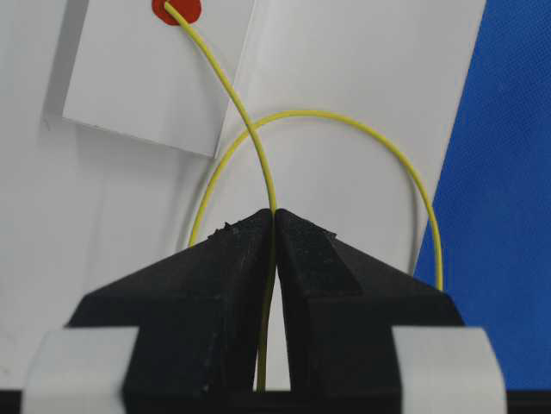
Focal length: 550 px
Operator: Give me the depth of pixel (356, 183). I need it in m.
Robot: Roughly 0.225 m.
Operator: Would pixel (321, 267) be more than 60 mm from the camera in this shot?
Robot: Yes.
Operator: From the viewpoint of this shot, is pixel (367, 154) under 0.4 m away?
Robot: Yes.
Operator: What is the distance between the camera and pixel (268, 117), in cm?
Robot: Around 21.4 cm.
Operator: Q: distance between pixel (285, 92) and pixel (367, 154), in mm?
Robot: Approximately 42 mm.
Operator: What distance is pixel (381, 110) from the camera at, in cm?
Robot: Estimated at 22.3 cm.
